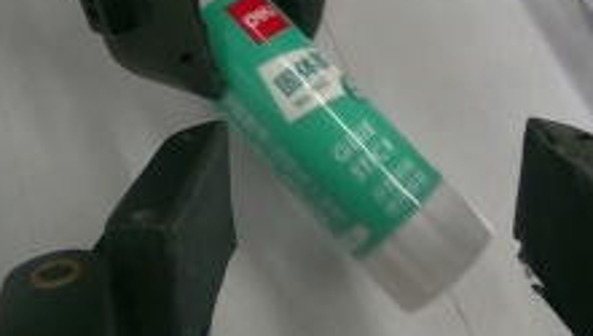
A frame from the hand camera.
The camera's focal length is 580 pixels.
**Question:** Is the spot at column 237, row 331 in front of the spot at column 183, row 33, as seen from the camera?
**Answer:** No.

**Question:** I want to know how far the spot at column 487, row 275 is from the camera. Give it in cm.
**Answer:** 15.8 cm.

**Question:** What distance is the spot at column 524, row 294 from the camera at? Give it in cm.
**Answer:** 15.8 cm.

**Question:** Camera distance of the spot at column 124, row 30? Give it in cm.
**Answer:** 10.3 cm.

